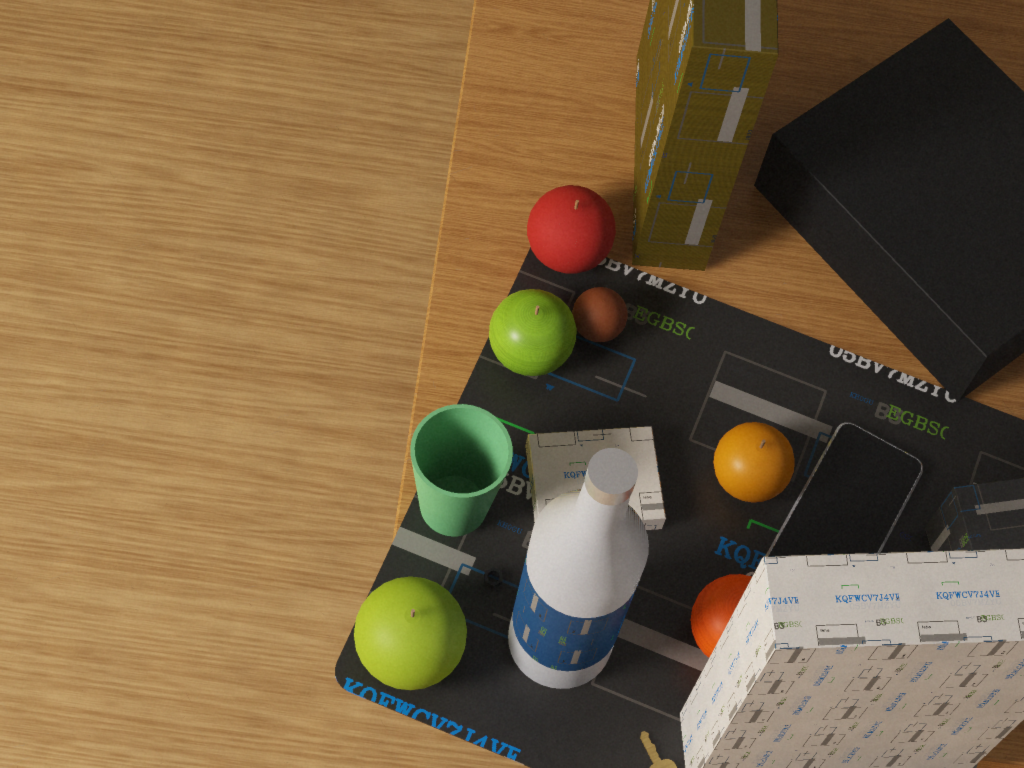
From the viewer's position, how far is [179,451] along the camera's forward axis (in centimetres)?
236.6

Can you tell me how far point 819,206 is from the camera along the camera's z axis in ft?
5.172

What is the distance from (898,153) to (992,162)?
0.246 feet

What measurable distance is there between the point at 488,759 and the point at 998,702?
3.437 feet

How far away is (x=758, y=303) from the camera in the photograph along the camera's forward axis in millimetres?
1597

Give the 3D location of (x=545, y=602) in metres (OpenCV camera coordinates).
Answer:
(0.022, 0.142, 1.308)

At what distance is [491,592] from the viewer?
4.816ft

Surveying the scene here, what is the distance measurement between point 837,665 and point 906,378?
453 millimetres

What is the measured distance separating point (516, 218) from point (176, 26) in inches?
45.78

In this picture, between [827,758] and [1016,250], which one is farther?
[1016,250]

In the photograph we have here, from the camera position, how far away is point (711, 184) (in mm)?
1490

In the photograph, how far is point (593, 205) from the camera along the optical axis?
154.9 centimetres

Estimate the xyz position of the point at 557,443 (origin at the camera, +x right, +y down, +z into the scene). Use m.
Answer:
(0.034, 0.044, 1.501)

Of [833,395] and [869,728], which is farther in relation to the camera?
[833,395]

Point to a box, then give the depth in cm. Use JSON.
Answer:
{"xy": [695, 120], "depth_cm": 141.6}

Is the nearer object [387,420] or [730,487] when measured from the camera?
[730,487]

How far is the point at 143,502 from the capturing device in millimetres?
2334

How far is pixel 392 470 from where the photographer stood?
7.802ft

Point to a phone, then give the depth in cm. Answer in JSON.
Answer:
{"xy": [849, 497], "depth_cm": 151.7}
